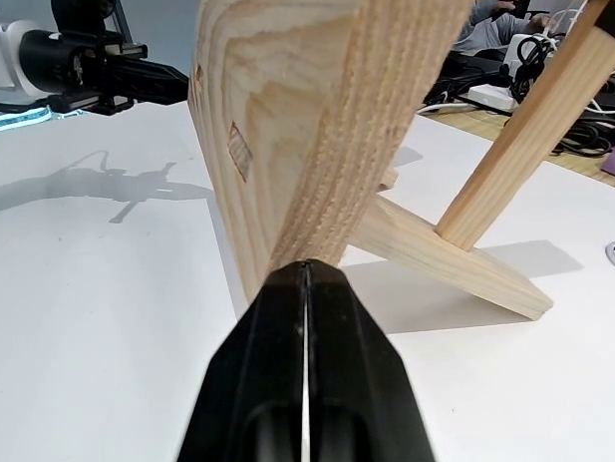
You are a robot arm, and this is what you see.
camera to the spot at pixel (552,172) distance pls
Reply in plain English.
388 mm, roughly.
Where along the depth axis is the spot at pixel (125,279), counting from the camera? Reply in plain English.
Looks like 264 mm.
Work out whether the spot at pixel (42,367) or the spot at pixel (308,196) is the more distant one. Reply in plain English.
That would be the spot at pixel (42,367).
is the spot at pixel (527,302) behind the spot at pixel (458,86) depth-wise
no
